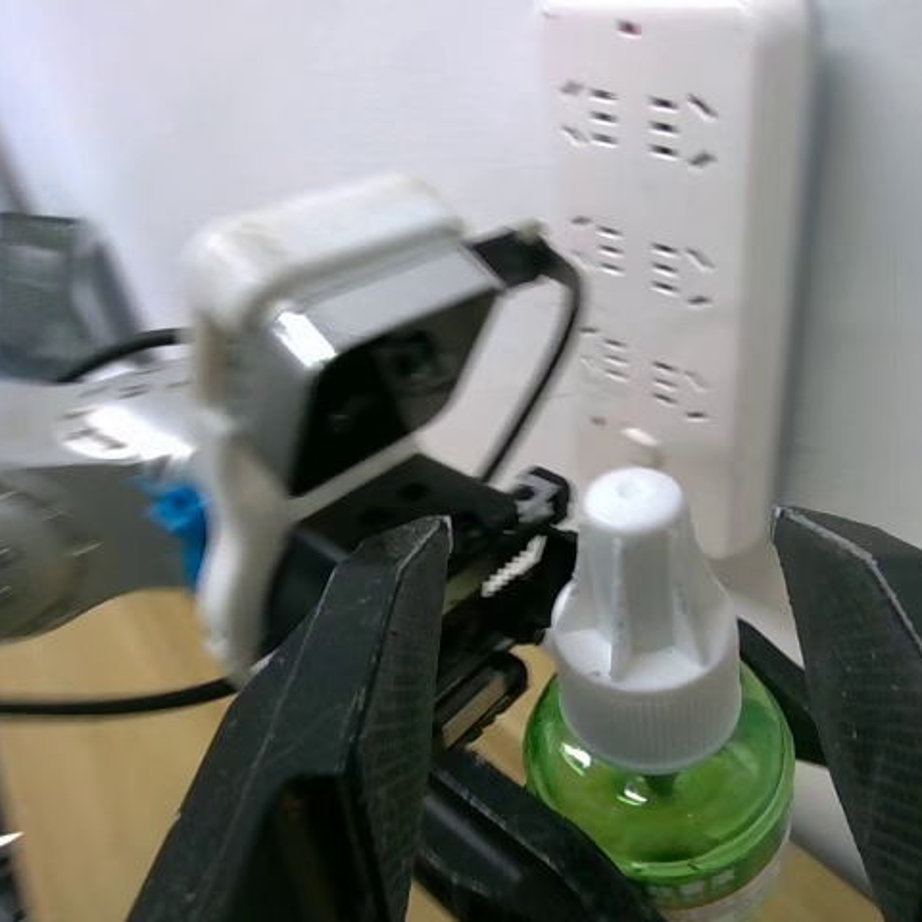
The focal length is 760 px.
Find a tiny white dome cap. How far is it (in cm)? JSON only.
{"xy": [646, 623], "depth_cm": 11.0}
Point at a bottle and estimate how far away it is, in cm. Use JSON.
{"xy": [657, 744], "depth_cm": 11.6}
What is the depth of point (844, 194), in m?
0.230
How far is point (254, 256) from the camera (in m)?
0.116
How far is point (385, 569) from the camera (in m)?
0.080
